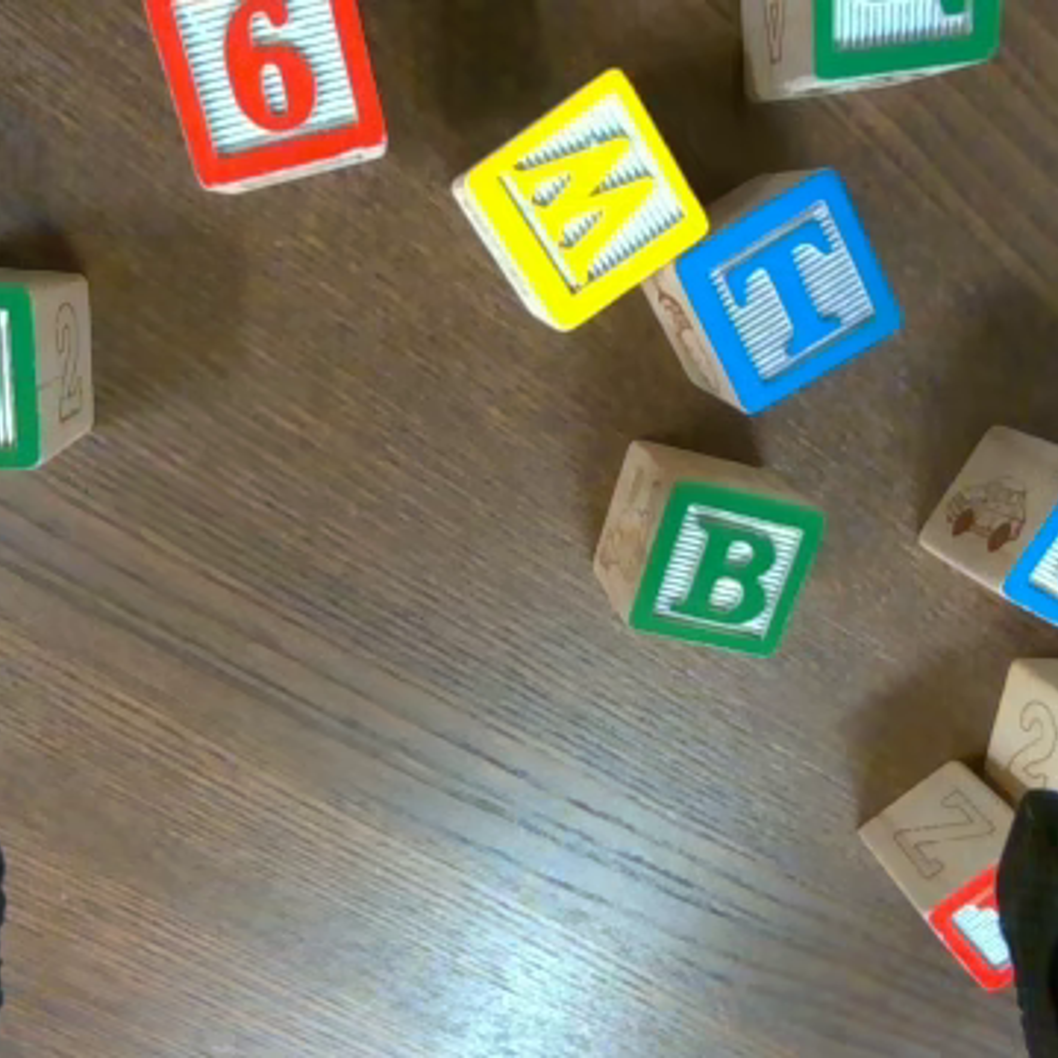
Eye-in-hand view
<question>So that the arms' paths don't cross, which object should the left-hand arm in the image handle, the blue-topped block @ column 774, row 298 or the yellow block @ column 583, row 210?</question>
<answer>the yellow block</answer>
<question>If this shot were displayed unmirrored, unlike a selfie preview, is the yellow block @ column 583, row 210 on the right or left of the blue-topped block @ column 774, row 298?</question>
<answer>left</answer>
